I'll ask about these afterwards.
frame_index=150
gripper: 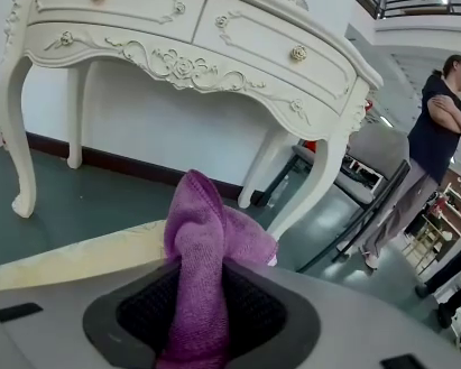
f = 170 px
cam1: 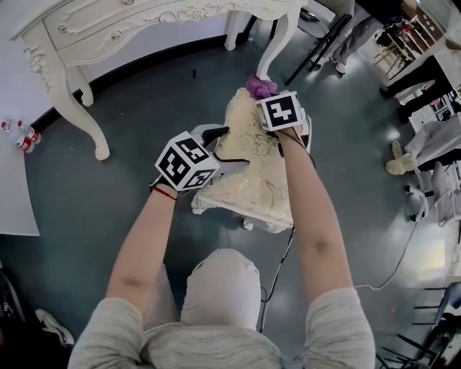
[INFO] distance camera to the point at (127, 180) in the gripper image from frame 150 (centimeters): 76.5
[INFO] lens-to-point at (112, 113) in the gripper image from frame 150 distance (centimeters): 62.4
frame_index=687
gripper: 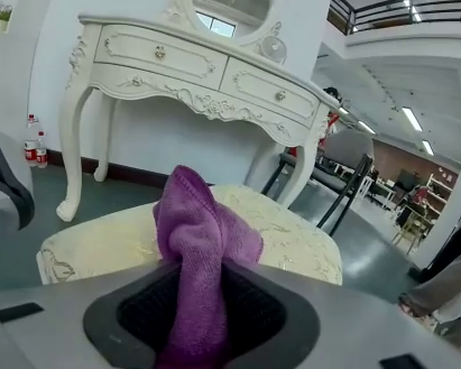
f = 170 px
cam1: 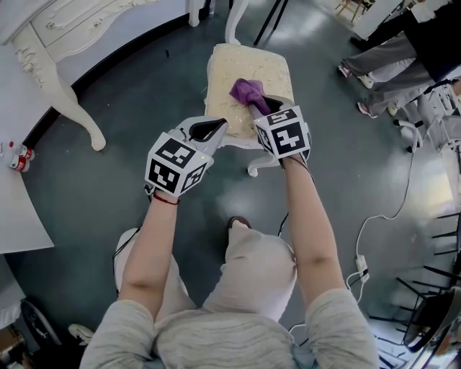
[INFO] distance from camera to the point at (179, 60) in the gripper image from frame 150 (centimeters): 26.4
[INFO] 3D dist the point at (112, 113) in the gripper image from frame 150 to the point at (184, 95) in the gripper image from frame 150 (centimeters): 35.0
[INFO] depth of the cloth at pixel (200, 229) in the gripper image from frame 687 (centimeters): 10.9
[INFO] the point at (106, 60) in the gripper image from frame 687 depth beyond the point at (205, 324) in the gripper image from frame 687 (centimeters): 24.7
